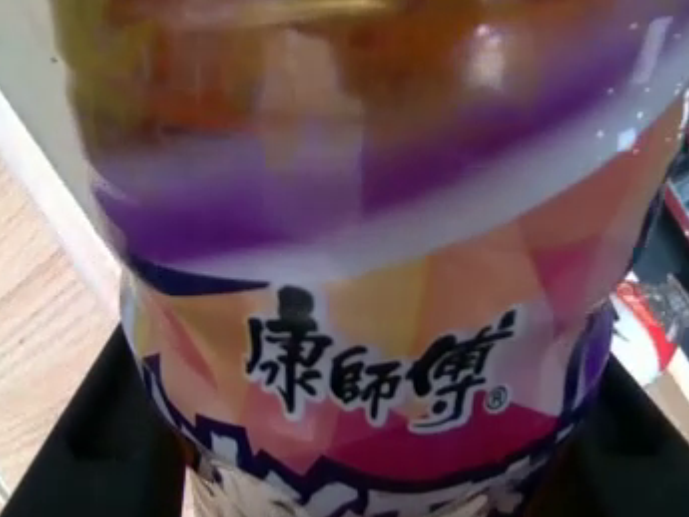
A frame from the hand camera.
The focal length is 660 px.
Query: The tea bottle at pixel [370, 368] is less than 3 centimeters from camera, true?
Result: nope
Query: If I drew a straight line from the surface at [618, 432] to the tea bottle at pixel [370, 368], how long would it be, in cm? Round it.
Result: 4 centimeters
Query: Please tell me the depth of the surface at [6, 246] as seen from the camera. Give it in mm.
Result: 300 millimeters
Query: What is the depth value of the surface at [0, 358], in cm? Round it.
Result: 32 centimeters
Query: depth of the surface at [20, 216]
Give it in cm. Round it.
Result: 29 centimeters
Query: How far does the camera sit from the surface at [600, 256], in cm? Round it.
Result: 7 centimeters
